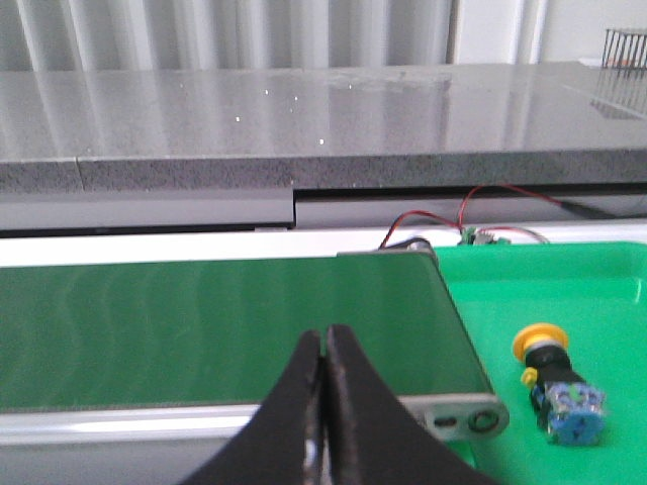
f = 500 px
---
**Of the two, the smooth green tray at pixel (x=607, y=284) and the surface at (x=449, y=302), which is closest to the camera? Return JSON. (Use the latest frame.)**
{"estimate": "surface at (x=449, y=302)"}

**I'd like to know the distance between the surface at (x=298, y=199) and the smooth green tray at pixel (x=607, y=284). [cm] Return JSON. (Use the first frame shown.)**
{"estimate_cm": 32.3}

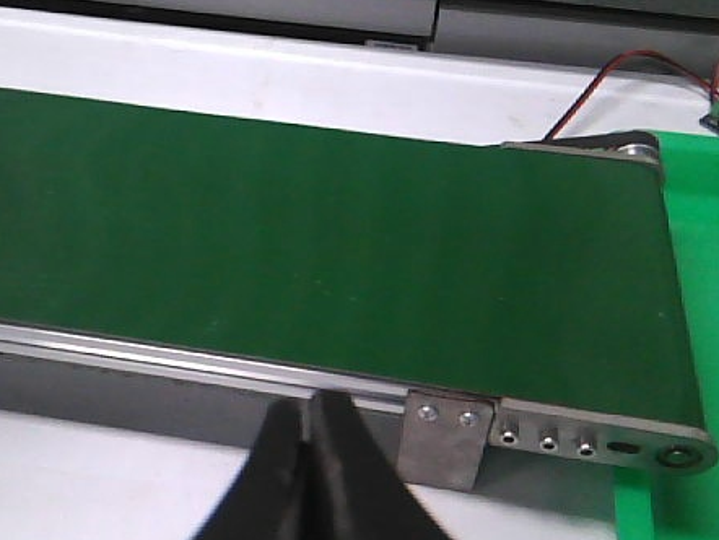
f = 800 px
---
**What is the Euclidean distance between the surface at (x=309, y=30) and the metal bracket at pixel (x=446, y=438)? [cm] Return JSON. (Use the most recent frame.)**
{"estimate_cm": 36.0}

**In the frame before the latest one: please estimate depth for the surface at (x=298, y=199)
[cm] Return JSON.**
{"estimate_cm": 57.5}

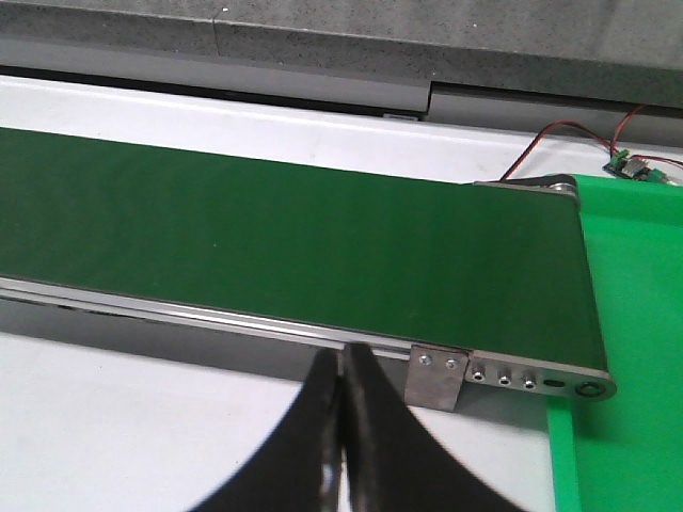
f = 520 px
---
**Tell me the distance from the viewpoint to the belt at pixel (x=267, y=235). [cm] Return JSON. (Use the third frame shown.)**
{"estimate_cm": 36.3}

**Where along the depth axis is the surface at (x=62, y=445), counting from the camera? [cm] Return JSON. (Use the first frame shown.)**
{"estimate_cm": 26.4}

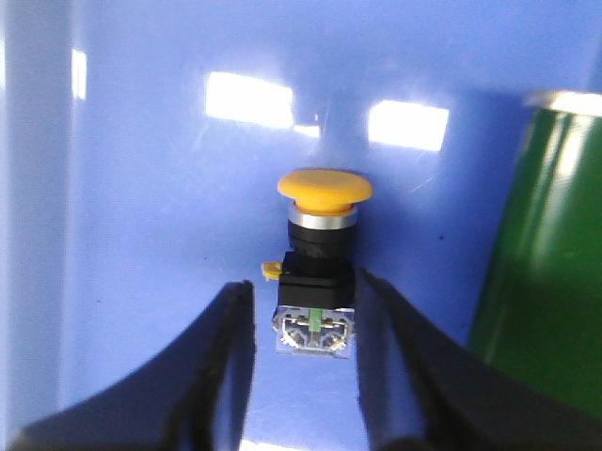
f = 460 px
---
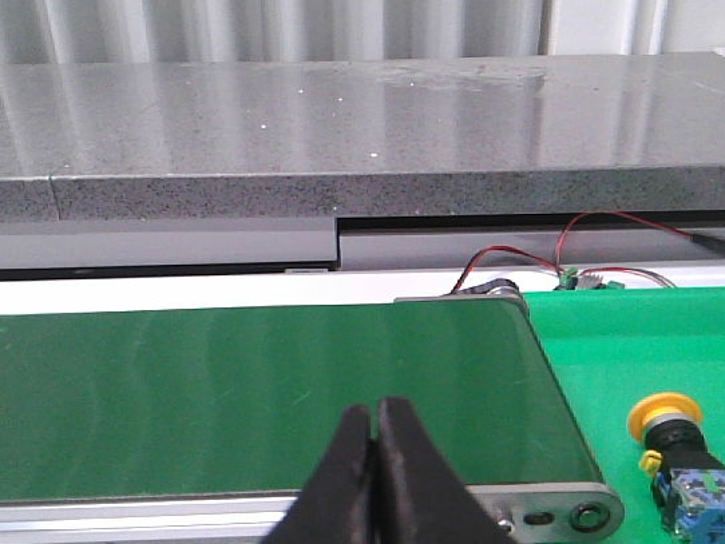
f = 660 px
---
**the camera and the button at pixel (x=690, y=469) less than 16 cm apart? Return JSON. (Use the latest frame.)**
{"estimate": false}

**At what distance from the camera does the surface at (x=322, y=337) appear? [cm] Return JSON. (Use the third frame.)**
{"estimate_cm": 31.7}

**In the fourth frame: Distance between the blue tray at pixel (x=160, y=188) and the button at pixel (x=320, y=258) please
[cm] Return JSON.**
{"estimate_cm": 8.2}

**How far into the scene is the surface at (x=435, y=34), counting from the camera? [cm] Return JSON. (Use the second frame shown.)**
{"estimate_cm": 57.6}

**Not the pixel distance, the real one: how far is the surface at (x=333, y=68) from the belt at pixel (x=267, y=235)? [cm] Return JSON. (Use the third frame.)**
{"estimate_cm": 24.6}

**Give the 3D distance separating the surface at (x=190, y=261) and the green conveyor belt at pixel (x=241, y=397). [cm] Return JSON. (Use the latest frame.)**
{"estimate_cm": 29.1}

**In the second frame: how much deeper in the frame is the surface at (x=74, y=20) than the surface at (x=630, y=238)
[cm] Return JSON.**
{"estimate_cm": 21.3}

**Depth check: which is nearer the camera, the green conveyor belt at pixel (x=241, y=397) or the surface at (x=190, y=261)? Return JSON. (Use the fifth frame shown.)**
{"estimate": "green conveyor belt at pixel (x=241, y=397)"}

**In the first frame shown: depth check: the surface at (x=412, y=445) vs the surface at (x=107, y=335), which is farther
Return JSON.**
{"estimate": "surface at (x=107, y=335)"}

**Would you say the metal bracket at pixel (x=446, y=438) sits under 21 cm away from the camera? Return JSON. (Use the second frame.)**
{"estimate": false}

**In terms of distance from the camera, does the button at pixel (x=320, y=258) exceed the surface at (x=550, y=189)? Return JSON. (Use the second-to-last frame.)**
{"estimate": true}

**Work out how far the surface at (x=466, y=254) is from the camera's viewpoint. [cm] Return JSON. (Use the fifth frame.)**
{"estimate_cm": 58.1}

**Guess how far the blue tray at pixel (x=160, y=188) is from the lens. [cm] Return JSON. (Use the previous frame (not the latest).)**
{"estimate_cm": 20.8}

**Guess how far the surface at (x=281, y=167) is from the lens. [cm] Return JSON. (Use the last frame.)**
{"estimate_cm": 54.5}

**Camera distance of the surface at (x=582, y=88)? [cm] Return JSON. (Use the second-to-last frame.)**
{"estimate_cm": 17.5}

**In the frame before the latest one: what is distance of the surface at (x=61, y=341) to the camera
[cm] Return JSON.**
{"estimate_cm": 23.0}

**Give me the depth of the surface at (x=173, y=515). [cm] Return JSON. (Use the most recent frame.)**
{"estimate_cm": 25.9}

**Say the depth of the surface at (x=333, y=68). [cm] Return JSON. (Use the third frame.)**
{"estimate_cm": 53.4}

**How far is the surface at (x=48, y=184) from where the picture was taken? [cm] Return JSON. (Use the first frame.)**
{"estimate_cm": 53.1}

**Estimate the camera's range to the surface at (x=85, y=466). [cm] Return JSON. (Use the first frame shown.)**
{"estimate_cm": 27.5}

